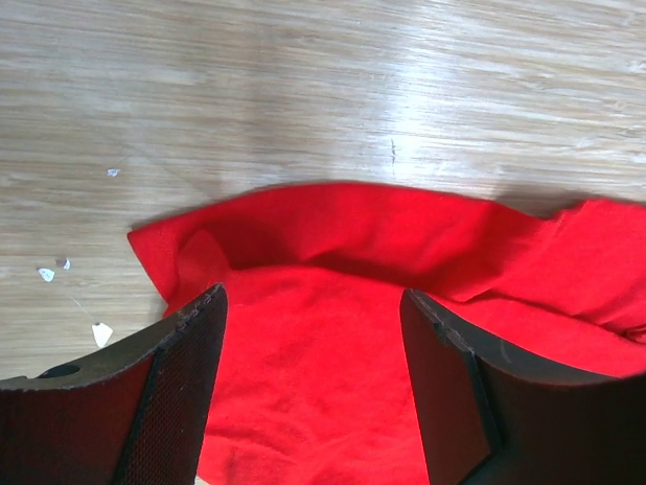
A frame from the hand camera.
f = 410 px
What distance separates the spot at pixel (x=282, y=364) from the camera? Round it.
21 centimeters
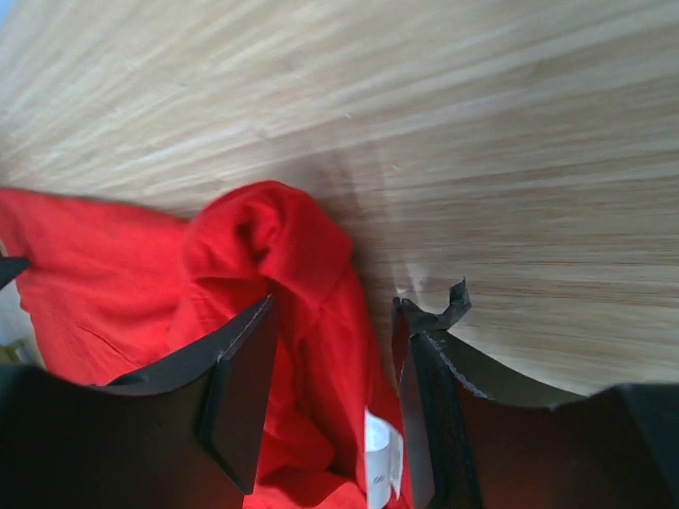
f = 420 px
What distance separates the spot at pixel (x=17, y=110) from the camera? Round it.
37 centimeters
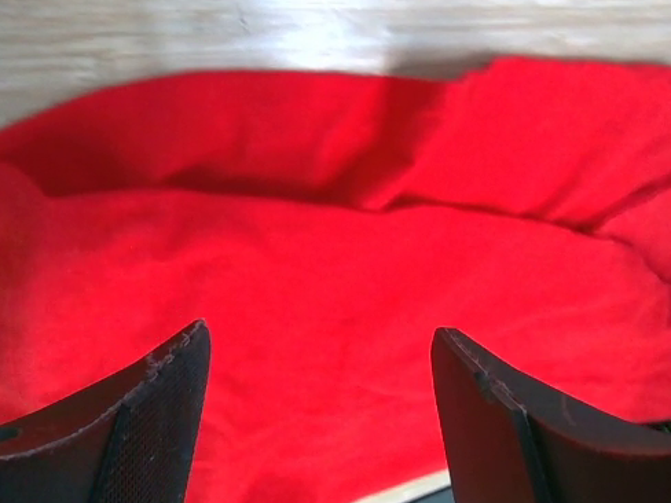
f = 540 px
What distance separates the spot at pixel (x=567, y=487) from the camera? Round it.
7 centimeters
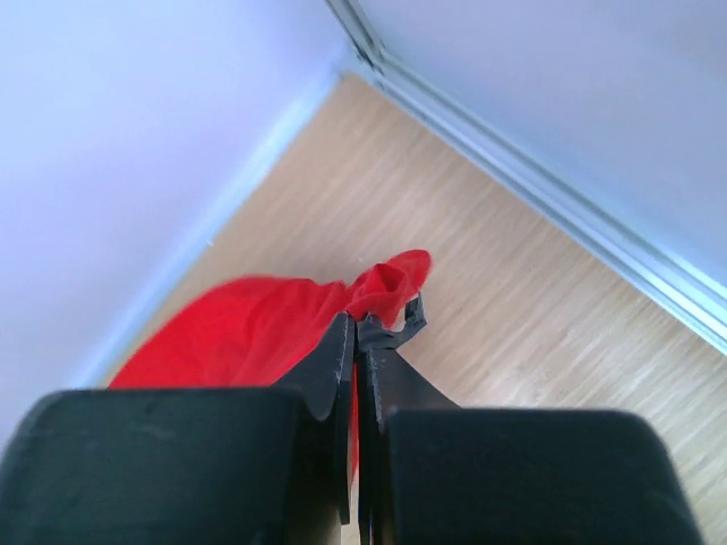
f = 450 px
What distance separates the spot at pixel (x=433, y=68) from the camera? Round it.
56 centimeters
